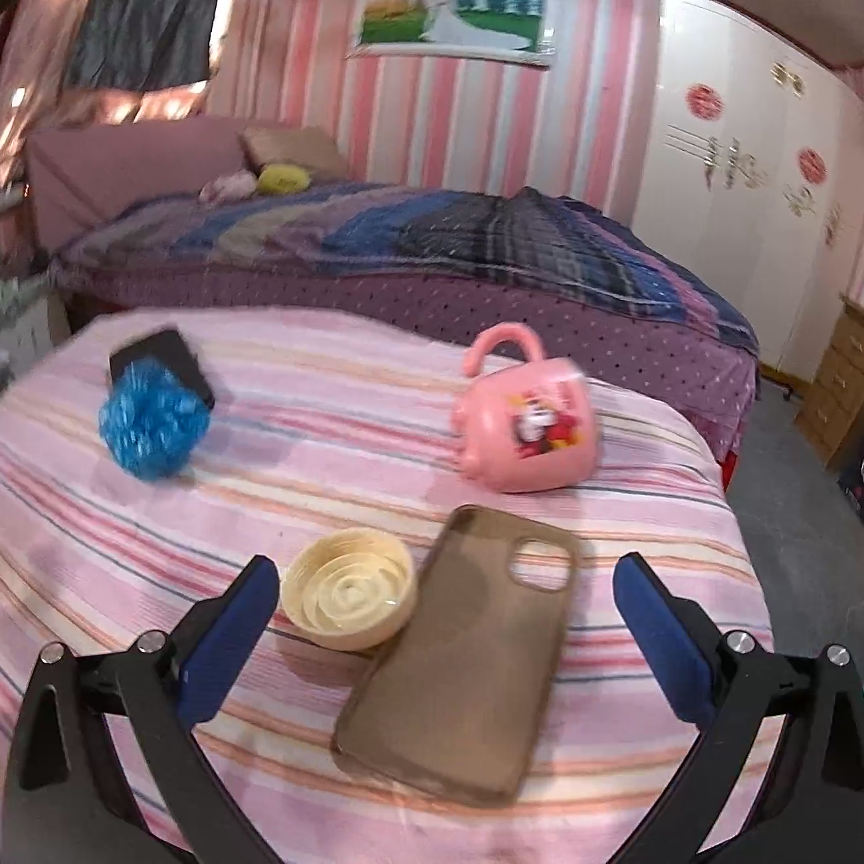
### If the black phone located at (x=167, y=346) and the pink mug traded places in a tray, with the pink mug moving to where the black phone is, which way in the image would the pink mug move, left or right?
Left.

### Moving at the same steady speed straight from the camera, which could the gripper reach last, the black phone or the pink mug?
The black phone.

### Pulling a string tight with the black phone as the anchor and the pink mug as the far end, which way does it stretch in the image, left or right?
Right.

### If a depth map placed the pink mug at the distance where the black phone really is, would the mapped distance for the pink mug be too high or too low?
Too high.

